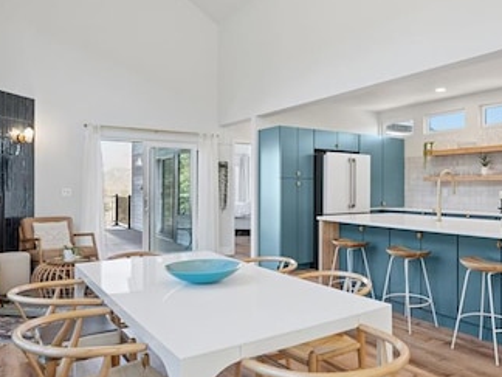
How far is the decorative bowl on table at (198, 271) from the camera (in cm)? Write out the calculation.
Edges: (166, 269), (239, 266)
Physical size ≈ 35.1 cm
Size in pixels = √((239 - 166)² + (269 - 266)²) = 73 px
Focal length ≈ 440 px
Depth = focal length × physical size / size in pixels = 440 × 35.1 / 73 = 211.6 cm
